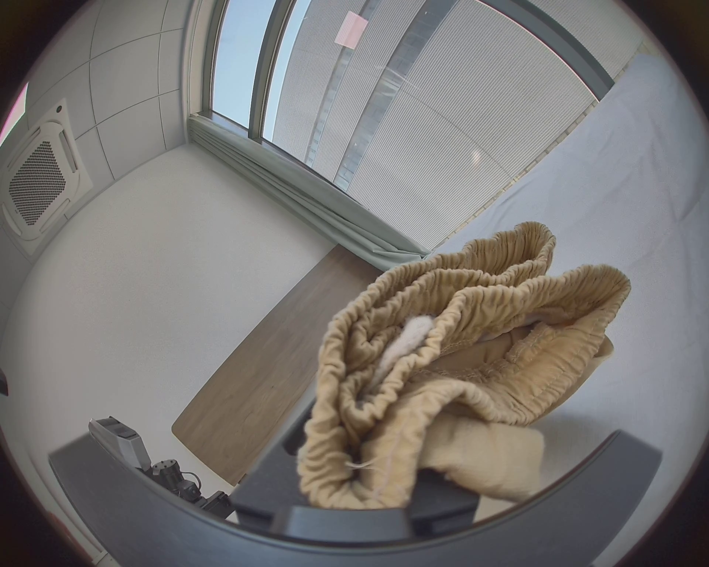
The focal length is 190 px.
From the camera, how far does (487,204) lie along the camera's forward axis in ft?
2.603

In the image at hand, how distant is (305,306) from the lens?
3.416 feet

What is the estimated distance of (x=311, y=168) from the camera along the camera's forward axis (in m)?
1.170

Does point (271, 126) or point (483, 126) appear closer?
point (483, 126)

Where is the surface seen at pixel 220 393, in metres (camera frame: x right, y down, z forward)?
(-0.610, 0.501, 0.694)

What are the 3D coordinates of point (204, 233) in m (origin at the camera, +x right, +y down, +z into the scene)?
(-0.974, -0.334, 1.033)

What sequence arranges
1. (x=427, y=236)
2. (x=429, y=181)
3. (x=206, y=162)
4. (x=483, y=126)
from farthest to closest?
(x=206, y=162)
(x=427, y=236)
(x=429, y=181)
(x=483, y=126)

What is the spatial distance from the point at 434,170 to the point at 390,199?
1.003ft

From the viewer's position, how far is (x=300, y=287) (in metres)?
1.088

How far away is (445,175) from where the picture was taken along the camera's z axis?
82.7 centimetres

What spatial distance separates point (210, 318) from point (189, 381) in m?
0.337

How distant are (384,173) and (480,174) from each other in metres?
0.508

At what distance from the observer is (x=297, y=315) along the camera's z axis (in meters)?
1.003

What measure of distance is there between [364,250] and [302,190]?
0.562 meters

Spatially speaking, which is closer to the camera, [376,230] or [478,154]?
[478,154]

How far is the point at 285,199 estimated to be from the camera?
4.031 ft

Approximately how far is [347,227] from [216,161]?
1.450 meters

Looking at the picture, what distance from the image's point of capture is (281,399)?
780 mm

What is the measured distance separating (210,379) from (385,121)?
1528 millimetres

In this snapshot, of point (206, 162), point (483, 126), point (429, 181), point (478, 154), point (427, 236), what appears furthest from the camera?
point (206, 162)

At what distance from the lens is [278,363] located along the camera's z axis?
0.856m

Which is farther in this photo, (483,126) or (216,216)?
(216,216)

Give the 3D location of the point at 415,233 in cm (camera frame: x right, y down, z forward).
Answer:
(38.1, -30.8, 112.0)
